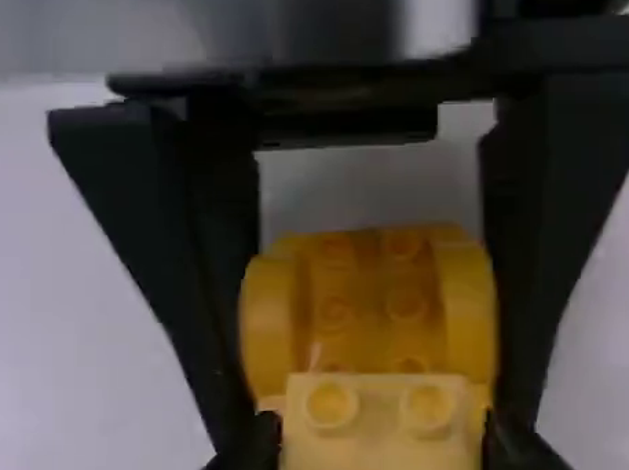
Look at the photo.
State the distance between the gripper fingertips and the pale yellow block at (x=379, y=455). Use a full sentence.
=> From the end effector fingertips to the pale yellow block at (x=379, y=455) it is 0.7 cm.
